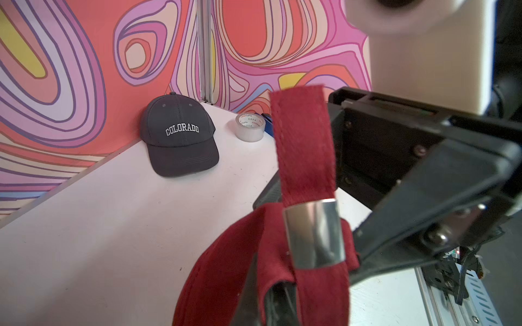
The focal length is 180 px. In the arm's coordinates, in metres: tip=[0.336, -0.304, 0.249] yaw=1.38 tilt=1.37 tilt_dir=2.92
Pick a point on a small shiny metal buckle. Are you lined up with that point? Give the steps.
Small shiny metal buckle: pixel (312, 223)
Where the gripper would land if lowered straight down: below the picture
Gap right in the picture ~ 0.010 m
Gap up in the picture ~ -0.006 m (as if seen from straight overhead; perspective puts the point's pixel above the landing spot)
Picture right, in the arm's axes = (cos(yaw), sin(yaw)) = (cos(1.38), sin(1.38)) = (0.190, 0.982)
Picture up, in the arm's axes = (-sin(yaw), cos(yaw)) = (-0.982, 0.190)
Move = gap right * picture right + gap up * picture up = 0.010 * (0.190, 0.982) + (-0.006) * (-0.982, 0.190) = (0.008, 0.009) m
Goal = tip + move = (0.336, -0.304) + (0.008, 0.009) = (0.344, -0.295) m
Distance to move = sqrt(0.008**2 + 0.009**2) = 0.012 m
Lined up (within 0.02 m)? 0.012 < 0.02, so yes
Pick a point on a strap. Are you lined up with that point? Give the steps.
Strap: pixel (301, 119)
Where the gripper would land if lowered straight down: below the picture
Gap right in the picture ~ 0.002 m
Gap up in the picture ~ 0.015 m
Picture right, in the arm's axes = (cos(yaw), sin(yaw)) = (cos(1.38), sin(1.38)) = (0.190, 0.982)
Picture up, in the arm's axes = (-sin(yaw), cos(yaw)) = (-0.982, 0.190)
Move = gap right * picture right + gap up * picture up = 0.002 * (0.190, 0.982) + 0.015 * (-0.982, 0.190) = (-0.014, 0.005) m
Goal = tip + move = (0.336, -0.304) + (-0.014, 0.005) = (0.322, -0.299) m
Distance to move = sqrt((-0.014)**2 + 0.005**2) = 0.015 m
Lined up (within 0.02 m)? 0.015 < 0.02, so yes
